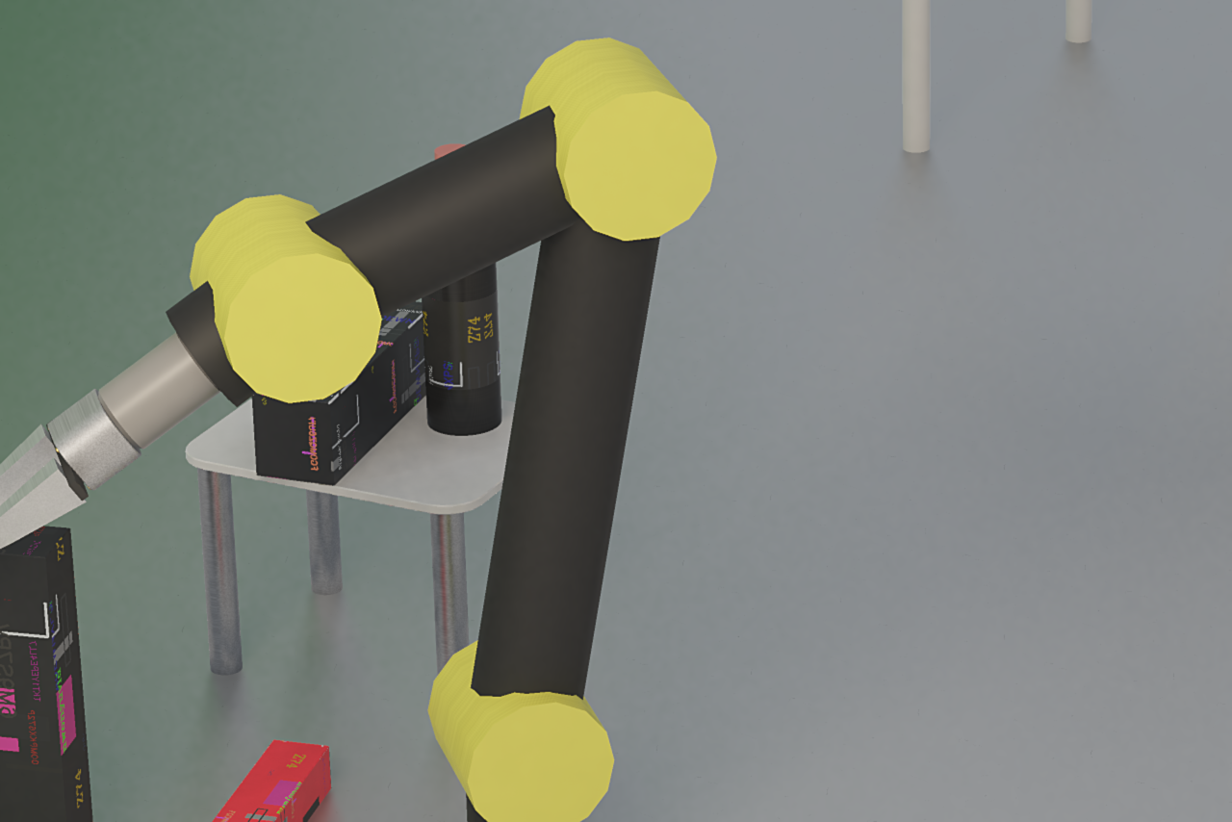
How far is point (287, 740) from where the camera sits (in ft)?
12.552

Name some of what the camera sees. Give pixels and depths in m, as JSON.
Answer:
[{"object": "box", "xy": [346, 415], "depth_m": 3.805}]

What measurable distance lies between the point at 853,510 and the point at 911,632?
0.796 ft

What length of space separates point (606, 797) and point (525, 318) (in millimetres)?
966

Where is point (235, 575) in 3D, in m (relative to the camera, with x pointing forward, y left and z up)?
(3.908, 0.305, -0.131)

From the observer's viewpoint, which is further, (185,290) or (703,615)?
(185,290)

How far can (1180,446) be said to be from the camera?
4.301 m

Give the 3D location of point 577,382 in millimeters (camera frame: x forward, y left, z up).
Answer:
(3376, 26, 20)

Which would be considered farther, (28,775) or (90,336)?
(90,336)

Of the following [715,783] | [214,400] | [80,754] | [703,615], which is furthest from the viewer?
[214,400]

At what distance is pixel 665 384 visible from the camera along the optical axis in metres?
4.456

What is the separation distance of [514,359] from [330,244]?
1.233 metres

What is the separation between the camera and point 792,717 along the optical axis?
3.840m

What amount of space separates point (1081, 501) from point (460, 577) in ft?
2.163

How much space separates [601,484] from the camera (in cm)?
341.4

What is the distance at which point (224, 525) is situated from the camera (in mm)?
3883

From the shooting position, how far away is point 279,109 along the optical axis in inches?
203.04

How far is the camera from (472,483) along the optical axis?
12.463 ft
